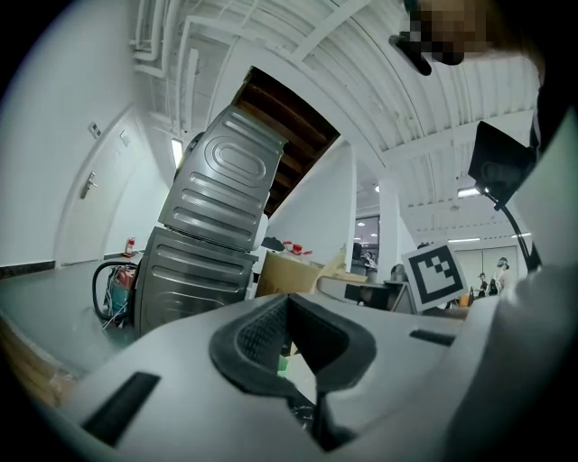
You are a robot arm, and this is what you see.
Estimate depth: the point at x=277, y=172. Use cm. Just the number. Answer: 186.5
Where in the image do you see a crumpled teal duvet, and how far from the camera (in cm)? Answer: Not visible.
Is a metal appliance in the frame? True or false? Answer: True.
